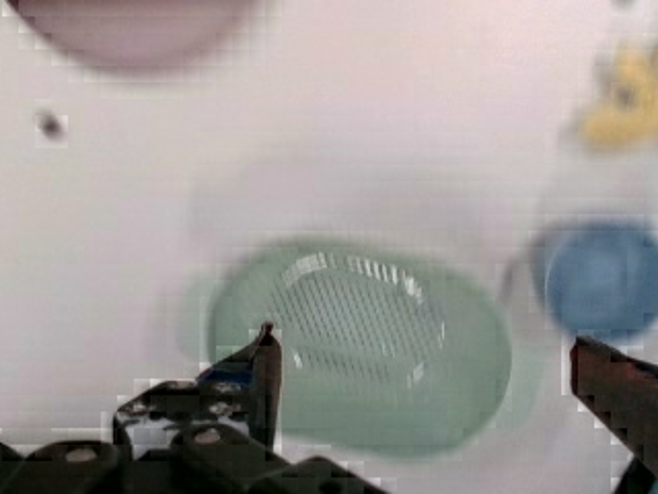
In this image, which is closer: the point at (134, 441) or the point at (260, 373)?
The point at (134, 441)
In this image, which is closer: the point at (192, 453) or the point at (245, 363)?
The point at (192, 453)
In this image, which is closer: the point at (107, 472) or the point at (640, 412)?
The point at (107, 472)
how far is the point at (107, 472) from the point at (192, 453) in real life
1.3 centimetres
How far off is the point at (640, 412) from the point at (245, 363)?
8.8 centimetres
